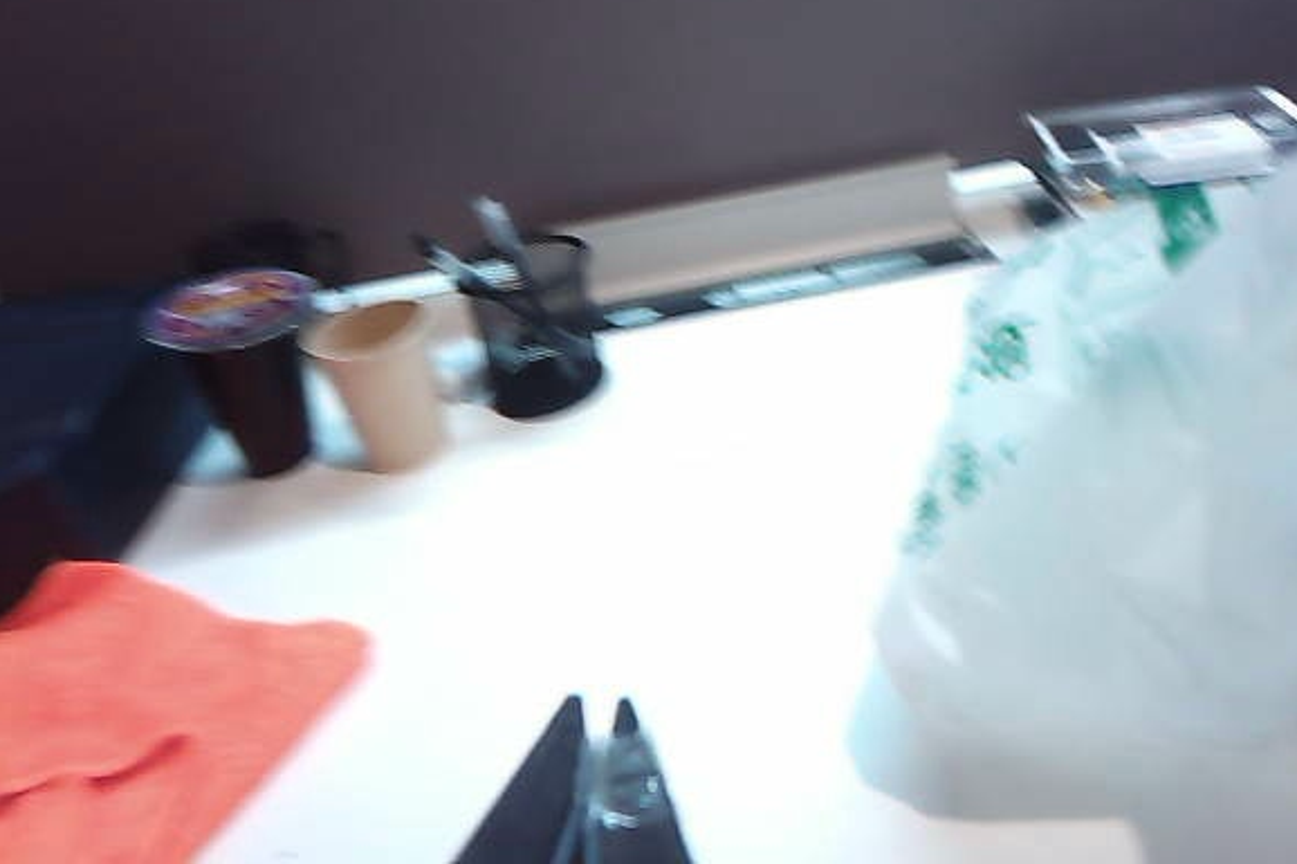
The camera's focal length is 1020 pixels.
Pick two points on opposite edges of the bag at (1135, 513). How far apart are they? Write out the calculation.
Actual size ≈ 21.0 cm
Opposite edges: (1135, 203), (1135, 737)
Apparent size = 737 − 203 = 534 px
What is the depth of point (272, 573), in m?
0.572
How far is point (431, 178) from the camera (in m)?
0.816
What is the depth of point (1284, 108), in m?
0.718
